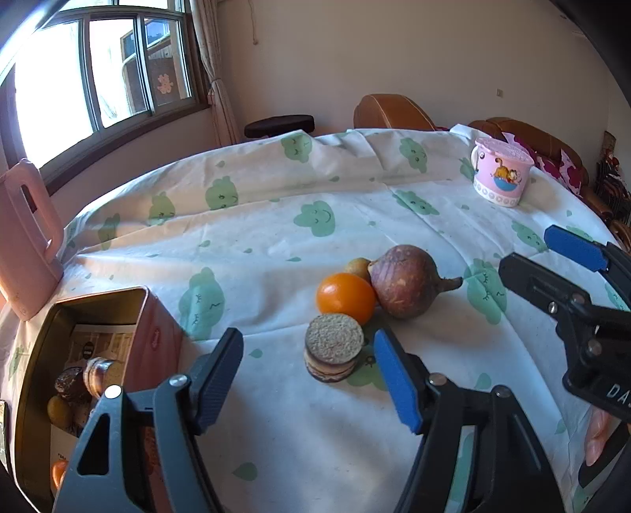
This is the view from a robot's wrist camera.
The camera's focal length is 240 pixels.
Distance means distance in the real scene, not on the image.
[INFO] point-to-point distance point <182, 294>–point <200, 318>: 37 millimeters
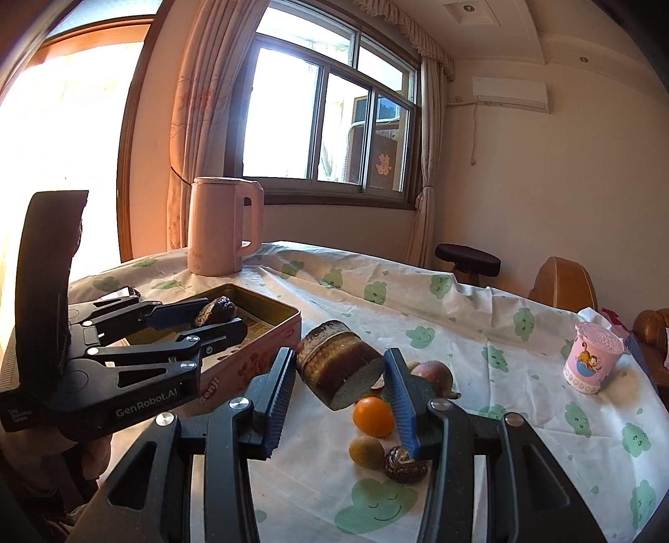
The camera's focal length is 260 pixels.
[INFO] point-to-point distance point <241, 404>–point <320, 483>: 141 millimeters
